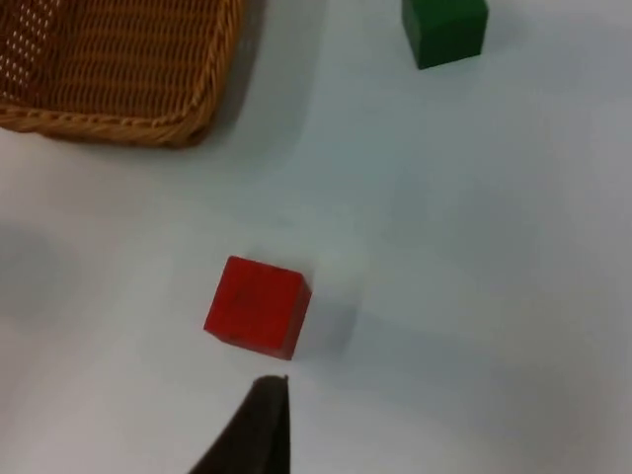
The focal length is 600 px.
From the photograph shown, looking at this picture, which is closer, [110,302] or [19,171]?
[110,302]

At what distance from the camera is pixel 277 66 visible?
470 millimetres

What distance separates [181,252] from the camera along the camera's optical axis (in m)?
0.427

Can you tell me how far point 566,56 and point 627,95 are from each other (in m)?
0.051

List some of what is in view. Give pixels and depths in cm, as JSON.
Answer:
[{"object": "green cube", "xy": [443, 30], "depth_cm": 41.5}, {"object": "red cube", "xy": [257, 304], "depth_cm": 35.9}, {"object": "basket", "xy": [118, 68], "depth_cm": 47.6}]

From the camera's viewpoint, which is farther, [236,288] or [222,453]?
[236,288]

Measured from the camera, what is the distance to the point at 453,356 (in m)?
0.379

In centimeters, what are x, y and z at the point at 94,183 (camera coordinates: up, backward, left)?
(5.3, -45.5, 16.6)

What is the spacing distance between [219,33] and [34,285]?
0.220 metres

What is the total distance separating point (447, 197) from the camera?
41.6cm

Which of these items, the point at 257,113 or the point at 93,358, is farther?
the point at 257,113

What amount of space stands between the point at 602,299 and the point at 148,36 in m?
0.386

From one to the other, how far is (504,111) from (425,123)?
0.184ft

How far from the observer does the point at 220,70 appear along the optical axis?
408 millimetres

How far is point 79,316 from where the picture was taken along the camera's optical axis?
16.54 inches

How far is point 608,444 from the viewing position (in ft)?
1.152

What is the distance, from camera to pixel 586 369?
0.367 m

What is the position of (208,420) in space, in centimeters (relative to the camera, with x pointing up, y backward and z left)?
(-10.6, -38.6, 6.8)
